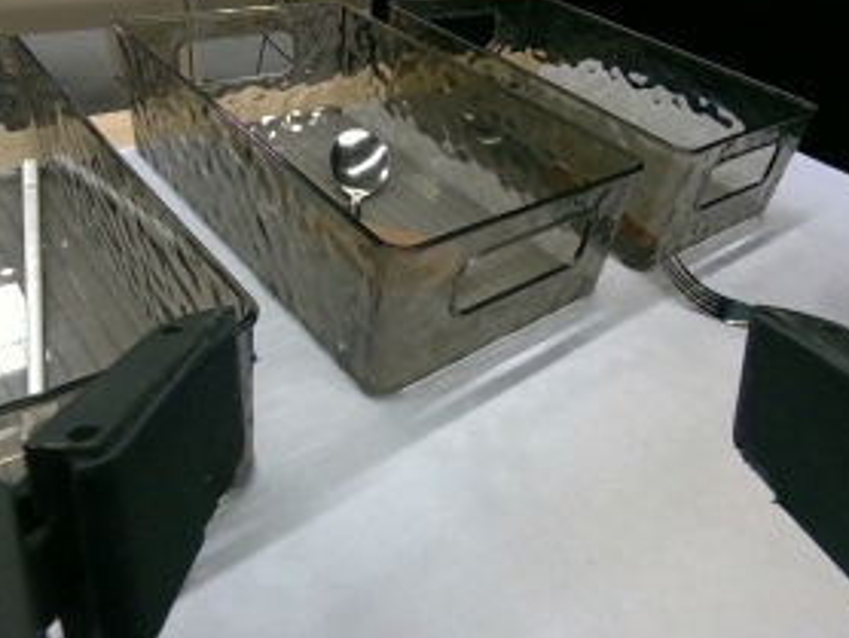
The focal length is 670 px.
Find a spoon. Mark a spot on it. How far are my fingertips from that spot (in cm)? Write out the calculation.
Where the fingertips would meet: at (495, 341), depth ≈ 11.4 cm
Spoon: at (361, 154), depth ≈ 39.1 cm
Ahead = object depth - fingertip depth = 39.1 - 11.4 = 27.7 cm
Right of the fingertips ≈ -5.5 cm
Down from the fingertips ≈ -9.2 cm
Straight-line distance = √(ahead² + right² + down²) = √(27.7² + (-5.5)² + (-9.2)²) = 29.7 cm
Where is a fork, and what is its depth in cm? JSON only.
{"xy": [722, 306], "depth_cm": 35.6}
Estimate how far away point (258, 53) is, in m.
0.43
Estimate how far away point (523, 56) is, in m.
0.58
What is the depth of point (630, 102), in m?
0.52
